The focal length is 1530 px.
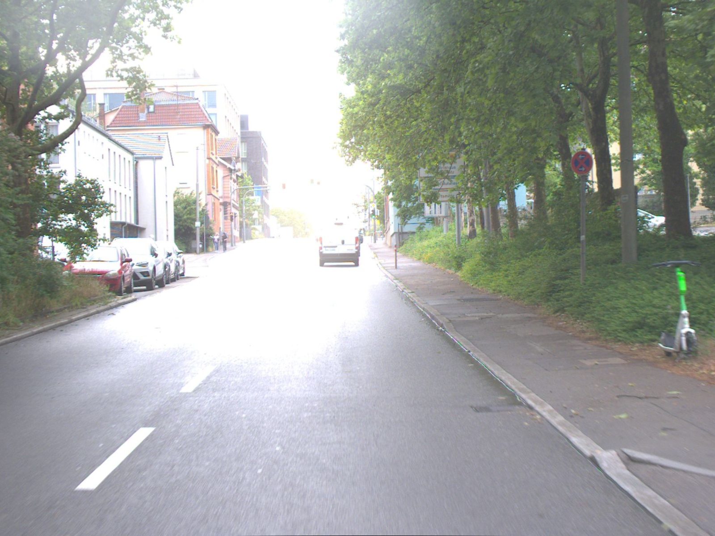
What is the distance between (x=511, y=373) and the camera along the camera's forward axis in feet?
56.6

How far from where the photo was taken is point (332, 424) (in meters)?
12.8

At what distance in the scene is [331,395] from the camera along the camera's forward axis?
48.9 ft

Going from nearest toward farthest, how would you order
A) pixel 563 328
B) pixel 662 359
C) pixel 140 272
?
pixel 662 359 → pixel 563 328 → pixel 140 272

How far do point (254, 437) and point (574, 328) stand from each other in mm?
12277

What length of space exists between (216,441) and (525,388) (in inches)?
193

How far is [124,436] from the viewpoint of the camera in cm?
1190

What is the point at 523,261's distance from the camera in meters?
38.4

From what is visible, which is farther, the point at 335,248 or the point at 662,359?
the point at 335,248

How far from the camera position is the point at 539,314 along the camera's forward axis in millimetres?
27253

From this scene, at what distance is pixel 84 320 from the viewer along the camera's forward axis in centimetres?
2773

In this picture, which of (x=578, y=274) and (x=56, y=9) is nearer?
(x=578, y=274)

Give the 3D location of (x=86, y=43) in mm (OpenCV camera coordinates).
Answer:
(-6431, -5303, 36308)

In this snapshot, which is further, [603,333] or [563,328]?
[563,328]

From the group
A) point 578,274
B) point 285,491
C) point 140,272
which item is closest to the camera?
point 285,491

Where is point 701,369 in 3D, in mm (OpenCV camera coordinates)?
(3687, 1078, 16383)

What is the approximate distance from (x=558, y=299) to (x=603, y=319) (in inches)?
285

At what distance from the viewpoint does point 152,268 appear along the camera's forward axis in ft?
148

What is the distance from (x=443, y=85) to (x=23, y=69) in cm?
1092

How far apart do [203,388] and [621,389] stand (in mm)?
4186

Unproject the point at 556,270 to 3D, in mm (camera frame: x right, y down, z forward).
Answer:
(4101, 48, 31522)

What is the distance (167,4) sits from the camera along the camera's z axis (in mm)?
38764

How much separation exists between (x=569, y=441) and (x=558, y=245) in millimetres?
23086
